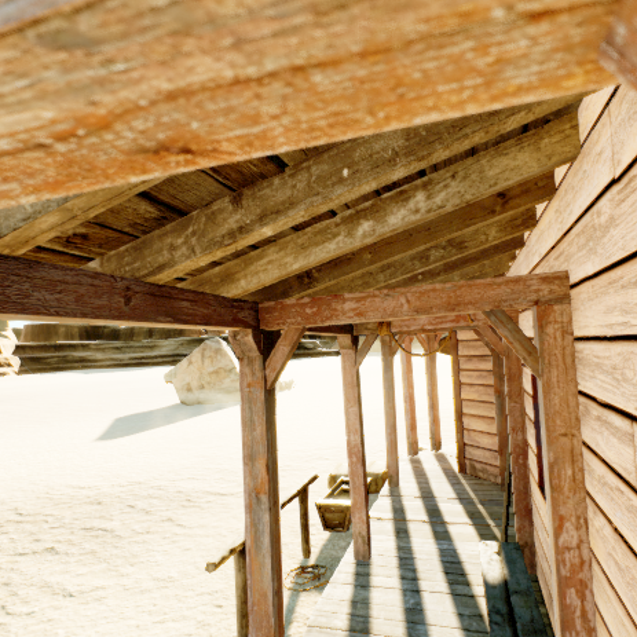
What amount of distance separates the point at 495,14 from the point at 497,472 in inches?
320

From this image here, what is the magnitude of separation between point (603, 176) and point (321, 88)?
5.90 ft

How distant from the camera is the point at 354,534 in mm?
5006

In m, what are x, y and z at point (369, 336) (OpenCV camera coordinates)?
(0.60, 0.21, 5.13)

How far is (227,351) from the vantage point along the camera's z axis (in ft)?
90.1

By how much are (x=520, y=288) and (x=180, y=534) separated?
689 centimetres

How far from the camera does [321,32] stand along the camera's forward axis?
0.23m

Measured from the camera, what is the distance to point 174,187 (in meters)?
1.58

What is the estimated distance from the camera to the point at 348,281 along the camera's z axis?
3570mm

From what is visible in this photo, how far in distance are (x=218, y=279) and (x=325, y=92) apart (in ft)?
7.52

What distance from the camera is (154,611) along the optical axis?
4981 mm

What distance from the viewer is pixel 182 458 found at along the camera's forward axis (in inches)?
489

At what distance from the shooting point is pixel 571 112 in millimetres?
1949

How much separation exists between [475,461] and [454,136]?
7372 millimetres

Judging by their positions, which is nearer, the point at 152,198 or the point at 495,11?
the point at 495,11

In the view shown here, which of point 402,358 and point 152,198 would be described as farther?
point 402,358

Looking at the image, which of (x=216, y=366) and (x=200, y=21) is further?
(x=216, y=366)

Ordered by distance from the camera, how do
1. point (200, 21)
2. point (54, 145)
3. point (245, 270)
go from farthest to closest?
point (245, 270) → point (54, 145) → point (200, 21)

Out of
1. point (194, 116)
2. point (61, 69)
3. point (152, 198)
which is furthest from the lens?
point (152, 198)

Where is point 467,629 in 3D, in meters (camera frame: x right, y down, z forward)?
(1.27, 2.66, 3.63)

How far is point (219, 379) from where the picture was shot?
26.4 metres

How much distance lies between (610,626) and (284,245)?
7.78 feet

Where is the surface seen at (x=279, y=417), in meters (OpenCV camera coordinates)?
(-1.65, 4.29, 18.90)
